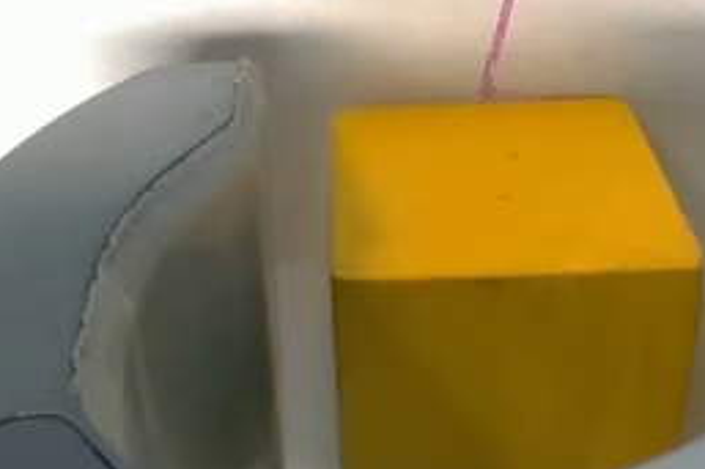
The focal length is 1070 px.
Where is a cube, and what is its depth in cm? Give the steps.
Position in the image: (508, 292)
Edges: (332, 301), (702, 291)
Span in the image = sqrt((702 - 332)^2 + (301 - 291)^2) = 370 px
Physical span: about 4.0 cm
Depth = focal length * physical span / span in the image = 1070 * 4.0 / 370 = 11.6 cm
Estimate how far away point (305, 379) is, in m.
0.177
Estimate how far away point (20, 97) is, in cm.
15.3
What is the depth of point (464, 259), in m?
0.116
